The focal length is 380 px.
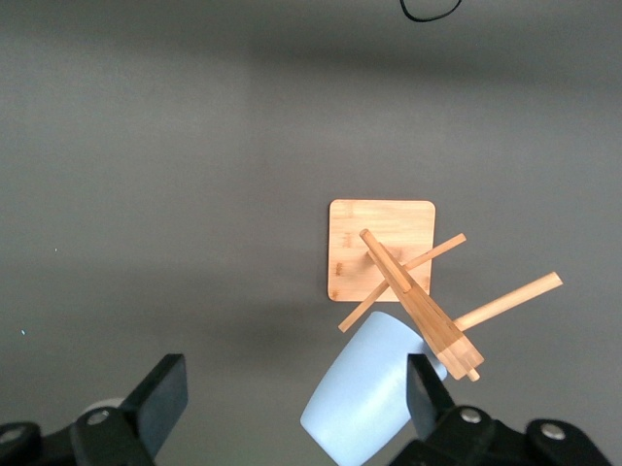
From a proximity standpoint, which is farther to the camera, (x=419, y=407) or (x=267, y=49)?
(x=267, y=49)

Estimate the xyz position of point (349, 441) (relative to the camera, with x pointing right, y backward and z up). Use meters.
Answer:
(0.025, -0.268, -0.149)

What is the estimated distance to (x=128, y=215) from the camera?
0.578 metres

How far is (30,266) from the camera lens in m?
0.588

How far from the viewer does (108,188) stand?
571 millimetres

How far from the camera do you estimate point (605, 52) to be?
55.2 centimetres

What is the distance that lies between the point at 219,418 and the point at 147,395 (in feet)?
1.940

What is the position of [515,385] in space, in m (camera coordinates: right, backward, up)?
(0.345, -0.638, -0.260)

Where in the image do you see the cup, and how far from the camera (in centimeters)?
(364, 398), 27.1 centimeters

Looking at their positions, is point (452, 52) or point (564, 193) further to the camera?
point (564, 193)

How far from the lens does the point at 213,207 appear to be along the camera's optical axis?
57.8 cm

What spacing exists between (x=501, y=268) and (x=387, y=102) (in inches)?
12.61

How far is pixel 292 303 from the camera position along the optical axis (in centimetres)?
60.6

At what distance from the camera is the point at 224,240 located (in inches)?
23.09

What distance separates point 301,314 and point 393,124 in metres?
0.328

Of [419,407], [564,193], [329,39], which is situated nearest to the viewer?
[419,407]

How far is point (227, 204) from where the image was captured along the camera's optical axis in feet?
1.895

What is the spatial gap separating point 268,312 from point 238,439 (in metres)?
0.238
